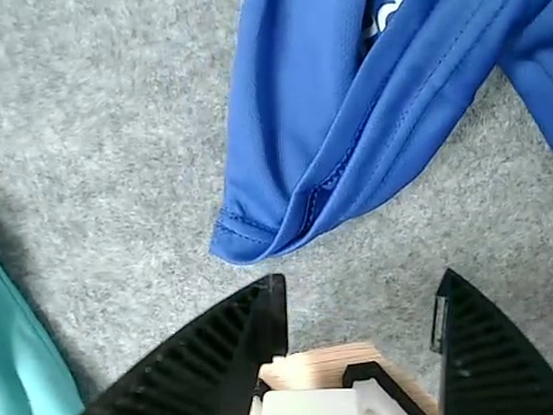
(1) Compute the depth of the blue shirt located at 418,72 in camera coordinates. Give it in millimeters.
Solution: 171 mm.
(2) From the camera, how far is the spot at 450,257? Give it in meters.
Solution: 0.229 m.
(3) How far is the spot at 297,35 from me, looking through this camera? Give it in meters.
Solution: 0.191 m.
